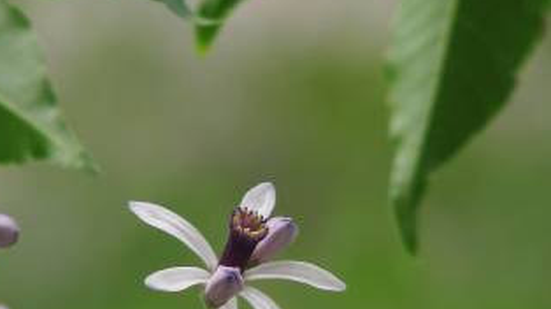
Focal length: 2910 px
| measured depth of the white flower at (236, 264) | 25.5 cm |
